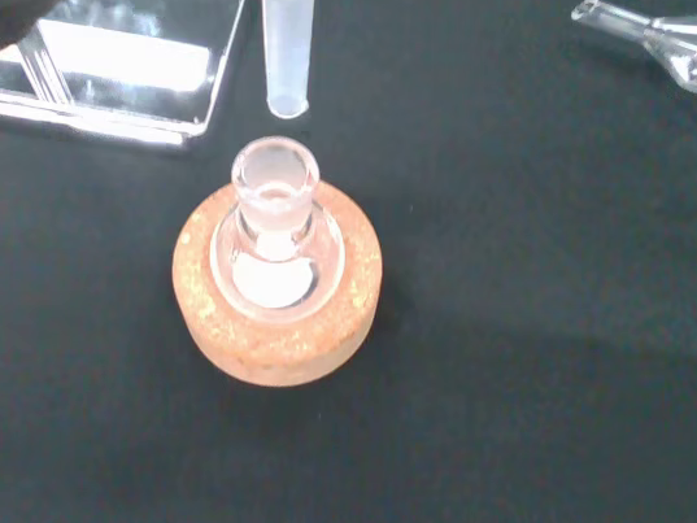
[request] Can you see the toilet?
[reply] nope
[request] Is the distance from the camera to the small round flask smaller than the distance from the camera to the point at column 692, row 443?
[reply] yep
